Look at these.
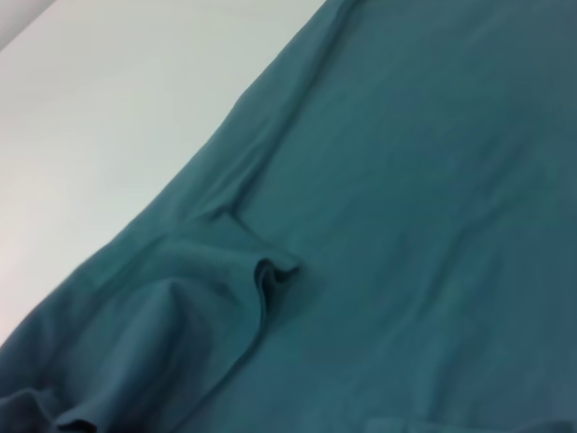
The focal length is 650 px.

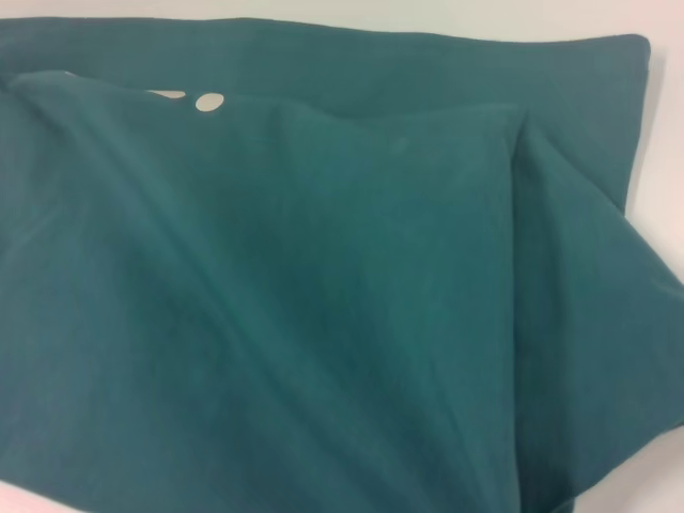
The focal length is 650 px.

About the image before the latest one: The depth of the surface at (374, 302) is 0.350m.
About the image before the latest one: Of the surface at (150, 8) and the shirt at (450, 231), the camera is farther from the surface at (150, 8).
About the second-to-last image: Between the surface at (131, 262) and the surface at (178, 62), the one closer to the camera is the surface at (131, 262).
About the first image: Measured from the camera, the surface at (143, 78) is 0.579m away.
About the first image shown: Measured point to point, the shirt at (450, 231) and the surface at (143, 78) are 0.335m apart.
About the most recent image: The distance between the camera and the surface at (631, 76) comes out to 0.290m.
